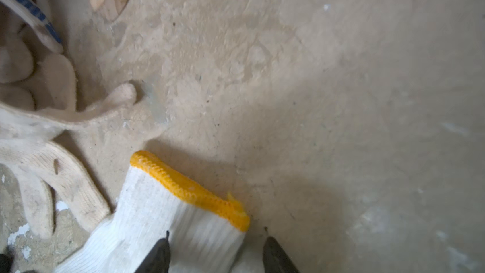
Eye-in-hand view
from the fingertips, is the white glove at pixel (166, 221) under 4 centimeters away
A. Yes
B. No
A
